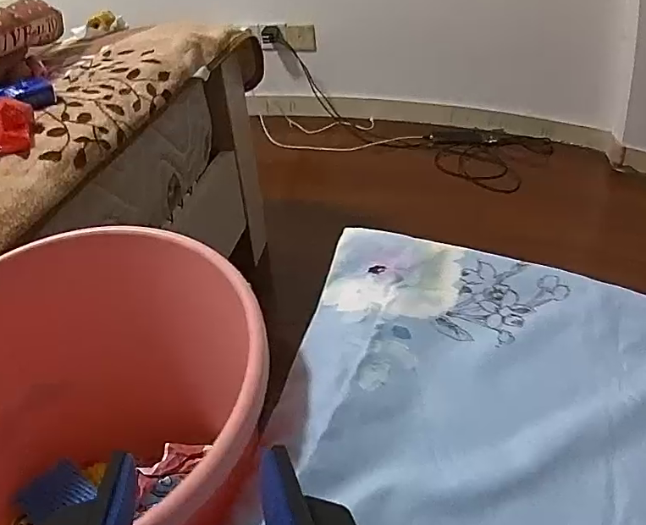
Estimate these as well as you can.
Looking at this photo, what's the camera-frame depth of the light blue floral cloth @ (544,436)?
222 mm.
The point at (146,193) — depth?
655 mm.
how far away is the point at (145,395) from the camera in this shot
358 mm.
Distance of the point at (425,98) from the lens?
1640 mm.
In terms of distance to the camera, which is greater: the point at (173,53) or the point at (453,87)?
The point at (453,87).
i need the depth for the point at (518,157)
1510 mm.
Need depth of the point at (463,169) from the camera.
1443 mm.
